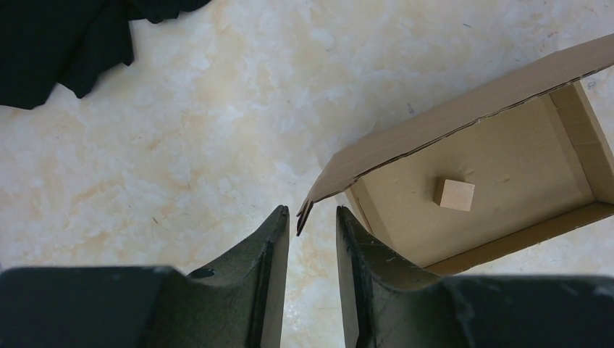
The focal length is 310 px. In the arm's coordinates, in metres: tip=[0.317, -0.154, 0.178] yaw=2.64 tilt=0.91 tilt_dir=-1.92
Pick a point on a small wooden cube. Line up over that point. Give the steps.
Small wooden cube: pixel (452, 191)
Spot straight below the gripper: (343, 198)
Offset right in the picture ≈ 0.097 m
Offset up in the picture ≈ 0.008 m
Picture right, in the arm's axes = (cos(yaw), sin(yaw)) = (cos(2.64), sin(2.64)) = (-0.877, 0.481)
Picture up, in the arm's axes = (-sin(yaw), cos(yaw)) = (-0.481, -0.877)
Move = offset right · picture right + offset up · picture up = 0.097 · (-0.877, 0.481) + 0.008 · (-0.481, -0.877) = (-0.089, 0.040) m
Target = tip + move = (0.317, -0.154) + (-0.089, 0.040) = (0.228, -0.114) m
Distance to move = √((-0.089)² + 0.040²) = 0.098 m
Lined up to begin with (within 0.02 m)? 0.098 ≥ 0.02, so no
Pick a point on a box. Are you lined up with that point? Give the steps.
Box: pixel (510, 139)
Spot straight below the gripper: (343, 198)
Offset right in the picture ≈ 0.151 m
Offset up in the picture ≈ 0.055 m
Picture right, in the arm's axes = (cos(yaw), sin(yaw)) = (cos(2.64), sin(2.64)) = (-0.877, 0.481)
Picture up, in the arm's axes = (-sin(yaw), cos(yaw)) = (-0.481, -0.877)
Move = offset right · picture right + offset up · picture up = 0.151 · (-0.877, 0.481) + 0.055 · (-0.481, -0.877) = (-0.159, 0.024) m
Target = tip + move = (0.317, -0.154) + (-0.159, 0.024) = (0.158, -0.130) m
Distance to move = √((-0.159)² + 0.024²) = 0.161 m
Lined up (within 0.02 m)? 0.161 ≥ 0.02, so no
